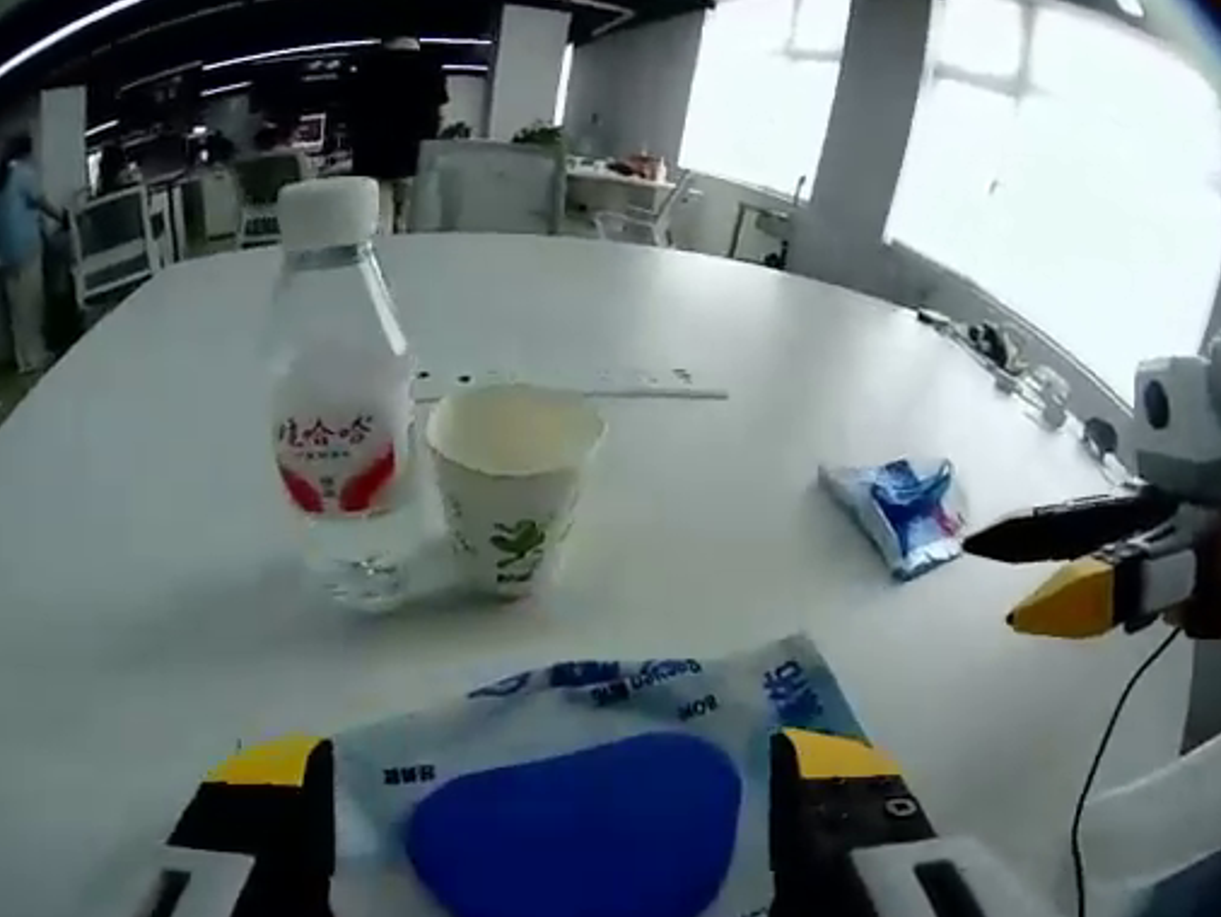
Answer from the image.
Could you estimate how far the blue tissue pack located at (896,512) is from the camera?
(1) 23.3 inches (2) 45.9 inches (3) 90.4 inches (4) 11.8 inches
4

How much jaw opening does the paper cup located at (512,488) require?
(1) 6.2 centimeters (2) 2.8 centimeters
1

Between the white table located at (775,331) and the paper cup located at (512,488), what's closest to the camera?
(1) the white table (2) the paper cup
2

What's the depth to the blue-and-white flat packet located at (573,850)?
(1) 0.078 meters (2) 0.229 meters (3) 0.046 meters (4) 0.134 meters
4

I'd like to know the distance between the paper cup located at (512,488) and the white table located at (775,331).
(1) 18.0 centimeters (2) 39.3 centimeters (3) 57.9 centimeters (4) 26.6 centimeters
3

